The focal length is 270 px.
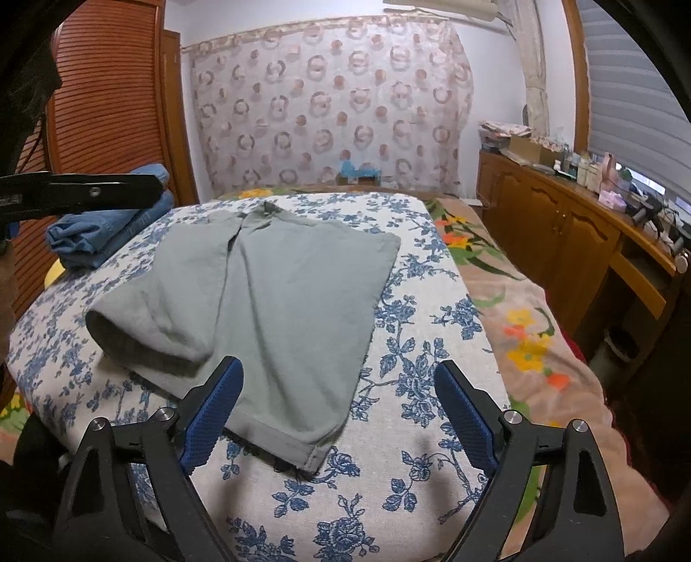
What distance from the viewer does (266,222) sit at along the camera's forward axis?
0.35 metres

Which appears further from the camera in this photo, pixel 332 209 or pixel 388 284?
pixel 332 209

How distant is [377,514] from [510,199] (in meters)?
1.84

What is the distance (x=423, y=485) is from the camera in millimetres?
101

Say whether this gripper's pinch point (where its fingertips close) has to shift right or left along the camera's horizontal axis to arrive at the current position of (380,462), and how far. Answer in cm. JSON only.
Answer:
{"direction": "right", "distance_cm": 2.0}

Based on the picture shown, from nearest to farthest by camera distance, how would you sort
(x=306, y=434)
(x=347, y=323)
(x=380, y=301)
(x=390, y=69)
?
(x=306, y=434), (x=347, y=323), (x=380, y=301), (x=390, y=69)

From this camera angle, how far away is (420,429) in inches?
5.01

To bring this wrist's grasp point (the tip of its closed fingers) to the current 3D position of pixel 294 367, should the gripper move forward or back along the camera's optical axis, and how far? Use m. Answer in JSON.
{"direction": "forward", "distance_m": 0.034}

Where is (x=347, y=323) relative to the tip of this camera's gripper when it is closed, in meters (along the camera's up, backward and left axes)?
(0.009, -0.068, -0.006)

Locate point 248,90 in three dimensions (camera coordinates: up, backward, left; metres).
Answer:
(1.574, -1.620, 0.729)

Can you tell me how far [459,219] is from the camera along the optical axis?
1.05 m

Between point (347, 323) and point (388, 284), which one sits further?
point (388, 284)

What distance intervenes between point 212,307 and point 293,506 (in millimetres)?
175

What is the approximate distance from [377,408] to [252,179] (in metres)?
2.32

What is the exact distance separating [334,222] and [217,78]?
7.426ft

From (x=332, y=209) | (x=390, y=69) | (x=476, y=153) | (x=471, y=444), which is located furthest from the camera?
(x=476, y=153)

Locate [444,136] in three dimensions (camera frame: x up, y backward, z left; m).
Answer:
(1.147, -1.693, -0.808)

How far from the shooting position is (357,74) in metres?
1.53

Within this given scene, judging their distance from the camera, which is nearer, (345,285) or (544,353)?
(345,285)

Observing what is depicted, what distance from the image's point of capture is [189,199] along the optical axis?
6.564 feet

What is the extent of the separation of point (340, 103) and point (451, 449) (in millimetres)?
2162

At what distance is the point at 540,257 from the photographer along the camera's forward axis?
3.649 feet

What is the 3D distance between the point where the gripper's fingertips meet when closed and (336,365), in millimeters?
40

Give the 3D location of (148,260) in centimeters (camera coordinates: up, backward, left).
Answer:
(3.6, -30.4, 26.8)

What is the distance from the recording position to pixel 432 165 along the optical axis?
1851 mm

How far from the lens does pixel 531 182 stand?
1.12 m

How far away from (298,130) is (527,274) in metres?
1.92
